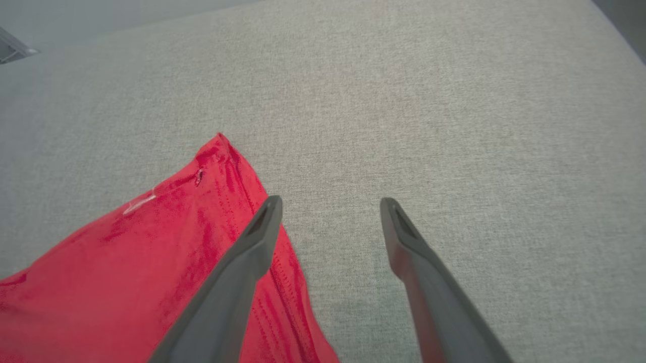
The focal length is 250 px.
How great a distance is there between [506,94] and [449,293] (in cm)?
19.0

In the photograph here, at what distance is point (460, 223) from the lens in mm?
154

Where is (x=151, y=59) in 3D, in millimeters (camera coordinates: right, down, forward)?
(-183, -131, 259)

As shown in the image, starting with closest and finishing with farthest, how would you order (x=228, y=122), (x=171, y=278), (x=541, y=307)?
1. (x=541, y=307)
2. (x=171, y=278)
3. (x=228, y=122)

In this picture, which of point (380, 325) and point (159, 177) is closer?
point (380, 325)

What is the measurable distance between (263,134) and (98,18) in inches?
24.30

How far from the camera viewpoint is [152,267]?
162 millimetres

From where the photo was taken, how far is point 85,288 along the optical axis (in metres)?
0.161

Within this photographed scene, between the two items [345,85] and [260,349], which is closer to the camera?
[260,349]

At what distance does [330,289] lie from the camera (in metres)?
0.148

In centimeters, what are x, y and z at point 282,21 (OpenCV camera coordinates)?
(-4.2, -16.8, 25.8)

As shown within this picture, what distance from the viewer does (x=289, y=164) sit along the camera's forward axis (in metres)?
0.182

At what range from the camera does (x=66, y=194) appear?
19.9 centimetres

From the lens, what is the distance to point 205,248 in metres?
0.159

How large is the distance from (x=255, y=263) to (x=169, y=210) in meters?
0.128

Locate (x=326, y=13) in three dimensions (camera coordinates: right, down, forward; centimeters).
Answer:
(0.4, -17.5, 25.5)

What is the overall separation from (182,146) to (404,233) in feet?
0.619

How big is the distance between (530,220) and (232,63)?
27.0cm

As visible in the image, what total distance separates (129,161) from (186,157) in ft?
0.175

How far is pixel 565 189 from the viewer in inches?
5.98

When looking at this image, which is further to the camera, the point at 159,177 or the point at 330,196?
the point at 159,177

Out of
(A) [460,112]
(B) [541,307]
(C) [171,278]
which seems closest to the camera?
(B) [541,307]

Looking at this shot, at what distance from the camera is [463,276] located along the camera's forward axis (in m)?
0.142
